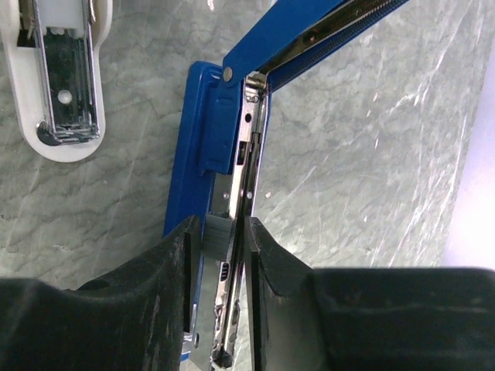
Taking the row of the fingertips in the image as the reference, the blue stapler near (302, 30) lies above it.
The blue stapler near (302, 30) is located 8.4 cm from the end effector's fingertips.
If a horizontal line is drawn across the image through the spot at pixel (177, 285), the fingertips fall above it.
